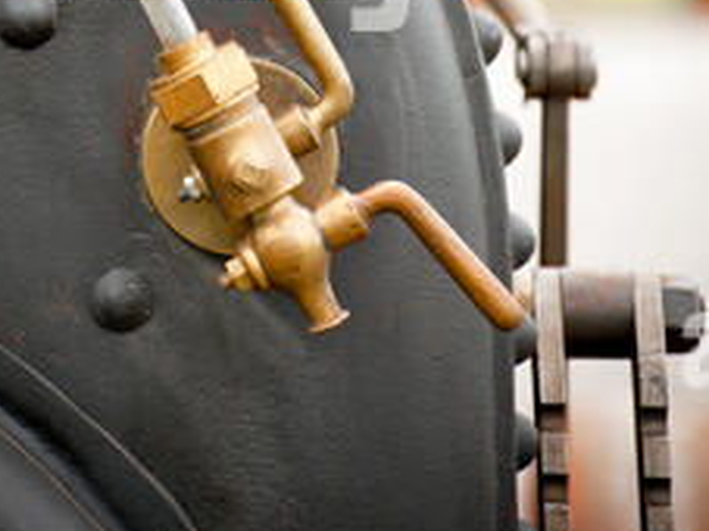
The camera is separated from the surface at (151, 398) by 1.54 m.
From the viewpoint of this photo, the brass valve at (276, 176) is 1.45 m away.
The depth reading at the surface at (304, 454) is 1.55 m.
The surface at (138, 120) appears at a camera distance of 1.53 m.
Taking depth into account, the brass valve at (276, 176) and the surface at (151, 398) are 0.17 m apart.
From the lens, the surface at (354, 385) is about 1.55 m away.
